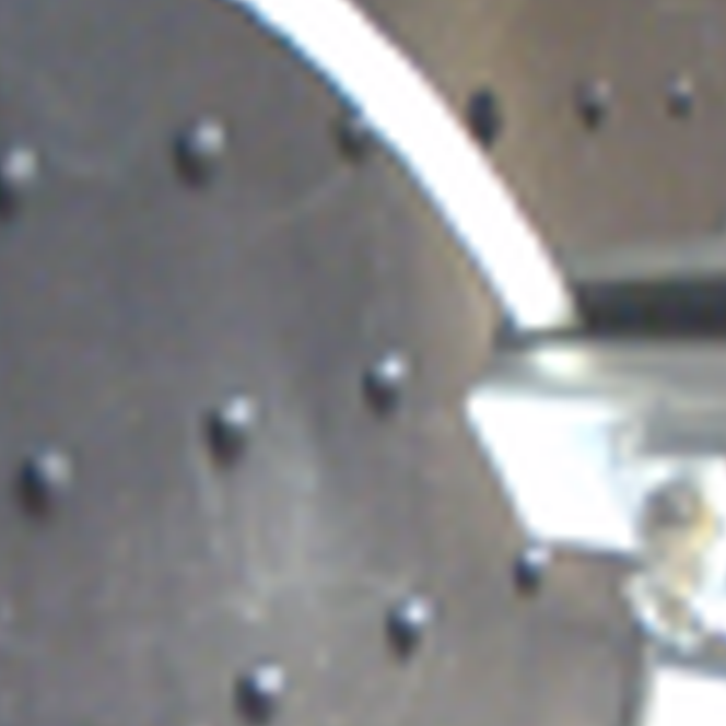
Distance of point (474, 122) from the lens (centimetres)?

17.5cm

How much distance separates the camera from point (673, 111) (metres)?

0.207m

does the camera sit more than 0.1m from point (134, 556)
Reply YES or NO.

YES

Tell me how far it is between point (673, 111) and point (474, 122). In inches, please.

1.9in

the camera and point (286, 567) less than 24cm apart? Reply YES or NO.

YES

